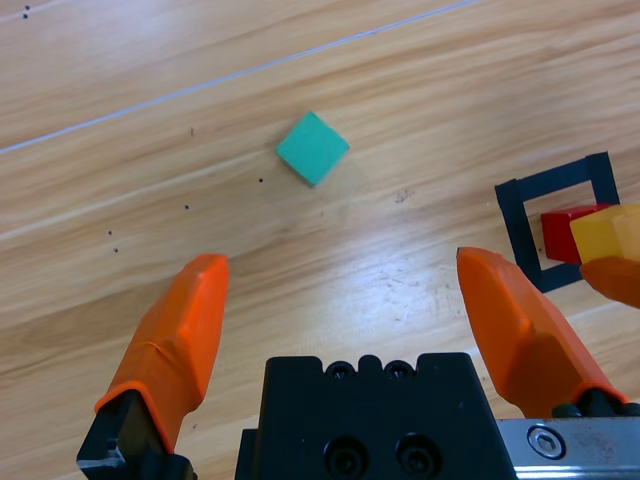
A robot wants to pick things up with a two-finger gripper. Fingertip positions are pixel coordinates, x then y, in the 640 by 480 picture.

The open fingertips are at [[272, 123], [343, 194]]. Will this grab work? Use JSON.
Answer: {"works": true}

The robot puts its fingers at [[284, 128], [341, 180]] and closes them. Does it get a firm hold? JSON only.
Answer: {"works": true}

